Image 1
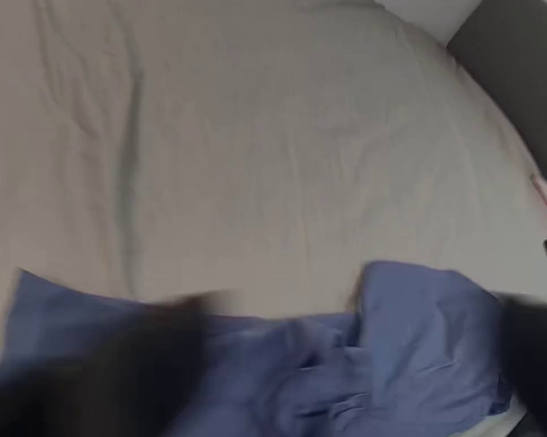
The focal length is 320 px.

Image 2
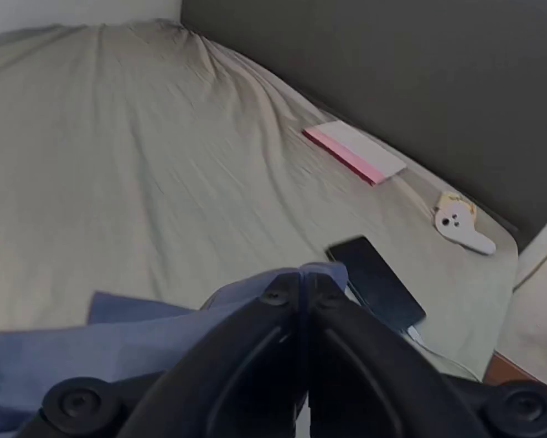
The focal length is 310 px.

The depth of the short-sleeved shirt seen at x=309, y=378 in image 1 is 18 centimetres.
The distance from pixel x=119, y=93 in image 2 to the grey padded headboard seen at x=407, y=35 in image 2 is 66 centimetres.
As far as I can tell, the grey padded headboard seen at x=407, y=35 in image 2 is 54 centimetres from the camera.
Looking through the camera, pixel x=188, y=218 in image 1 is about 27 centimetres away.
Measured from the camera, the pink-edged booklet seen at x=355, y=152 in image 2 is 65 centimetres away.
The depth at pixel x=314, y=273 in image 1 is 29 centimetres.
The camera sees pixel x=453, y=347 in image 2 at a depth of 37 centimetres.
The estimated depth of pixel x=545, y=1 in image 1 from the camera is 73 centimetres.
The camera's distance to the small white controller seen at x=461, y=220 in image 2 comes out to 51 centimetres.
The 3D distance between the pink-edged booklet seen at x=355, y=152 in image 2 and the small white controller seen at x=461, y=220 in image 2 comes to 27 centimetres.
